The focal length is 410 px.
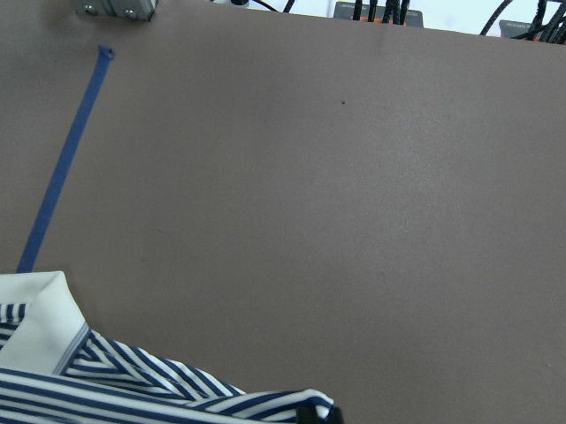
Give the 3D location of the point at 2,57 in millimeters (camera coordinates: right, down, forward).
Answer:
(-216, -118, 312)

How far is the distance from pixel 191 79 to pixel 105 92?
6.3cm

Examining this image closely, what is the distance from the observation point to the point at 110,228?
265 mm

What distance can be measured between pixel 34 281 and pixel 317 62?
0.246 m

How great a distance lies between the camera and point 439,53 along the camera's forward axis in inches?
12.48

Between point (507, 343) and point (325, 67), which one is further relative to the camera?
point (325, 67)

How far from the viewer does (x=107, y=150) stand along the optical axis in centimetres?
28.4

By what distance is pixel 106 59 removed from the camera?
1.025ft

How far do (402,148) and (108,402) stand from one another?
0.238 metres

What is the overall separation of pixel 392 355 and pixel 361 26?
247 millimetres

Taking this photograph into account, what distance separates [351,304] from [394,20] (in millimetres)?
255

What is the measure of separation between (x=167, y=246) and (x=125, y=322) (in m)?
0.051

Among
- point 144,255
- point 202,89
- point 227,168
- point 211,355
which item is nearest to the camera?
point 211,355

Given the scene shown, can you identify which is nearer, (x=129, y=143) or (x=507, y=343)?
(x=507, y=343)

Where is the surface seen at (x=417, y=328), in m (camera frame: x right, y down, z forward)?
(0.080, 0.071, 0.245)

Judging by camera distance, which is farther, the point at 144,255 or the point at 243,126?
the point at 243,126

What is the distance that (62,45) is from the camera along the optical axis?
317mm

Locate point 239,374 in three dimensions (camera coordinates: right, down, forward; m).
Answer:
(-0.026, 0.094, 0.234)

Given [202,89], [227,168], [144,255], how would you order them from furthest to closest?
[202,89], [227,168], [144,255]

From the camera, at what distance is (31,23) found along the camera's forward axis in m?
0.324

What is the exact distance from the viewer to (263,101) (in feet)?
0.986

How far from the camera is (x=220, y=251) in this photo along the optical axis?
259mm

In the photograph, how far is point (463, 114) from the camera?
298 mm
